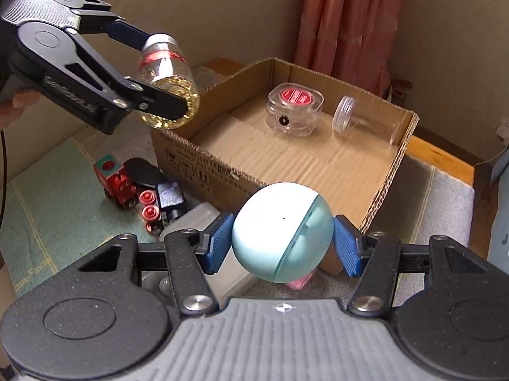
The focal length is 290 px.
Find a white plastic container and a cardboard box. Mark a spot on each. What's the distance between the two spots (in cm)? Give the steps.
White plastic container: pixel (294, 106), depth: about 38.7 cm
Cardboard box: pixel (242, 159), depth: about 35.4 cm
Gap in the image plane: about 9.5 cm
Depth gap = 38.7 - 35.4 = 3.3 cm
Distance = sqrt(gap in the image plane^2 + depth gap^2) = sqrt(9.5^2 + 3.3^2) = 10.1 cm
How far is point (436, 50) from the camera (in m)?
1.133
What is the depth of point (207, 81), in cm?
51.7
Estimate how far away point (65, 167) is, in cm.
32.7
